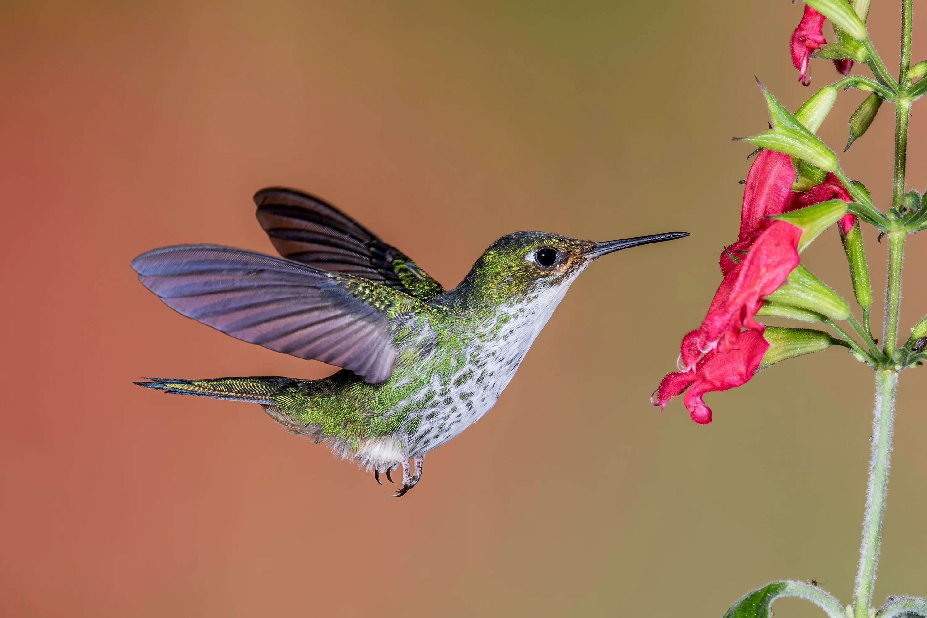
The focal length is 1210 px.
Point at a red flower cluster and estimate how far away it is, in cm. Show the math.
Location: (745, 285)
Edge pixels: (690, 413), (790, 158)
Size in the image = √((790 - 690)² + (413 - 158)²) = 274 px
True size ≈ 4.7 cm
Distance from the camera = focal length · true size / size in the image = 1210 · 4.7 / 274 = 20.8 cm
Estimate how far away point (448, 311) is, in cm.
28.0
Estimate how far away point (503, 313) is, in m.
0.271
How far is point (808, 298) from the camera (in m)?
0.211
